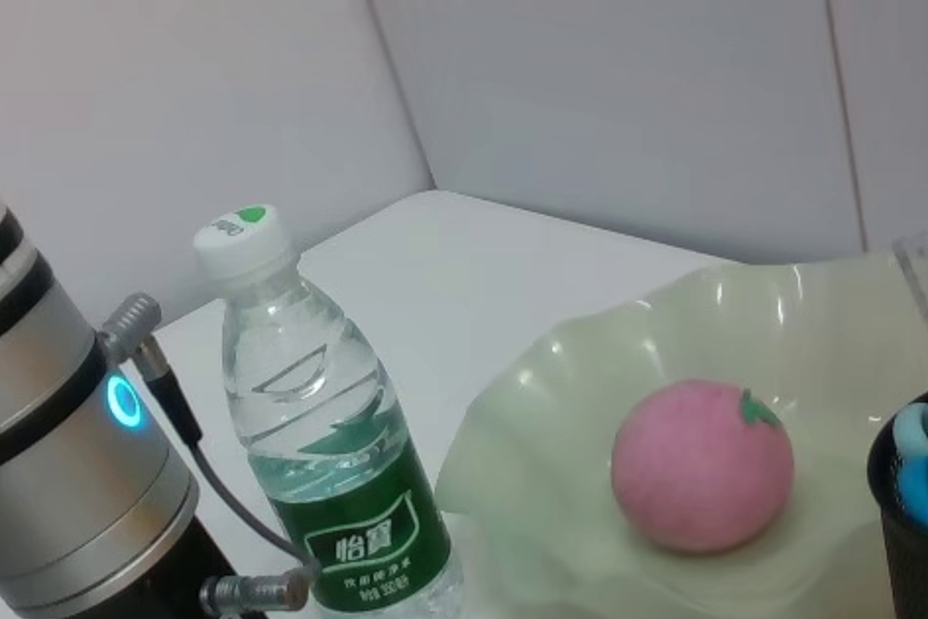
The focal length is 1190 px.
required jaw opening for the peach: 0.06 meters
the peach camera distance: 0.42 meters
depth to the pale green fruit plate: 0.47 meters
